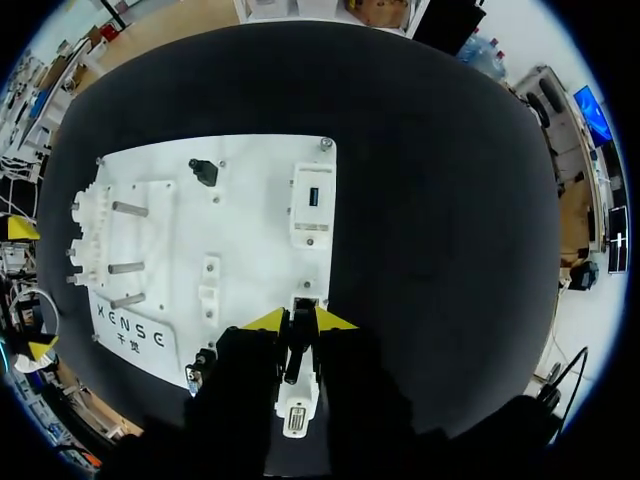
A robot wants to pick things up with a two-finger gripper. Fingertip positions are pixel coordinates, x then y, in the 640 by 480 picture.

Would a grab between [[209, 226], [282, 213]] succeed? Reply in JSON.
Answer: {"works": false, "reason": "misses"}

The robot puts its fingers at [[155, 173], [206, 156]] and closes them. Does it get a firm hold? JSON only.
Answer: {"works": false, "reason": "misses"}

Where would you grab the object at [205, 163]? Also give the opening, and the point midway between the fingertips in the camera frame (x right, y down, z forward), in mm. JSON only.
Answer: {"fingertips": [[195, 179], [231, 178]], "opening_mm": 31, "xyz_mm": [-72, -42, 144]}

